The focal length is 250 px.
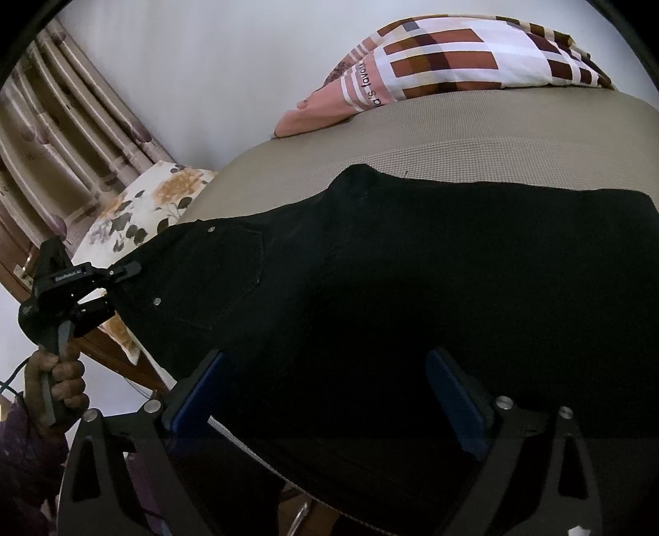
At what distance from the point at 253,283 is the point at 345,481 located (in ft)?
0.56

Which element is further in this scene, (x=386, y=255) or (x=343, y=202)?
(x=343, y=202)

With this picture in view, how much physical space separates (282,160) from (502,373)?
0.47m

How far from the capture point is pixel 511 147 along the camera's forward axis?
16.7 centimetres

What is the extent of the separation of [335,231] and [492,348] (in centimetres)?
13.7

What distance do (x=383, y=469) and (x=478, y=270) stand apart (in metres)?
0.11

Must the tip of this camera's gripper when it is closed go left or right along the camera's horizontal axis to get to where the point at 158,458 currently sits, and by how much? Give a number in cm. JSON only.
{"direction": "left", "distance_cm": 4.4}

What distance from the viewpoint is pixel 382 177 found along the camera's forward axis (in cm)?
20.2

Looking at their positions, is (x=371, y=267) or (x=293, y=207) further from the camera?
(x=293, y=207)

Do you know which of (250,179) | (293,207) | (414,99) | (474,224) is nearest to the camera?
(474,224)

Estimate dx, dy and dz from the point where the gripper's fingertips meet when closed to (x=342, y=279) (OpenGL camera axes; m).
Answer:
(0.008, 0.037, -0.034)

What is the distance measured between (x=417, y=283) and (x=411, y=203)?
0.07 meters

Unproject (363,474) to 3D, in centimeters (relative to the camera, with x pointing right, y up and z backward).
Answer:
(1.6, -8.7, -9.0)

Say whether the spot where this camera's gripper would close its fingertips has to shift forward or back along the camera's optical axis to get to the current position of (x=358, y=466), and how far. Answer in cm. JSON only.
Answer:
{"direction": "back", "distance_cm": 3.6}

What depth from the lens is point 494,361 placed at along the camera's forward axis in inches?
3.63

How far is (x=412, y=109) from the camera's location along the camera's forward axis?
1.001ft

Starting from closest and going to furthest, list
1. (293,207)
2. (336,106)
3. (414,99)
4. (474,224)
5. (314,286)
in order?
(474,224)
(314,286)
(293,207)
(414,99)
(336,106)

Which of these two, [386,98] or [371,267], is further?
[386,98]

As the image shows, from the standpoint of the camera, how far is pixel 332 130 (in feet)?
1.36

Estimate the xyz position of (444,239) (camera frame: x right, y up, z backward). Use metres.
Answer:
(0.068, 0.024, -0.137)

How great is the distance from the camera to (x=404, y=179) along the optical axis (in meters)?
0.20

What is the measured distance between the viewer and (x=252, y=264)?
232mm

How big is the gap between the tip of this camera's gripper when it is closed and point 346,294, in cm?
4.0

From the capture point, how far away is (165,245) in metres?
0.29

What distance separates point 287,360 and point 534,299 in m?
0.14

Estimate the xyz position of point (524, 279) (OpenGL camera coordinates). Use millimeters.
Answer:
(98, 0, -99)

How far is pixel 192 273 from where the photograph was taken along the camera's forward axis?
0.26 m
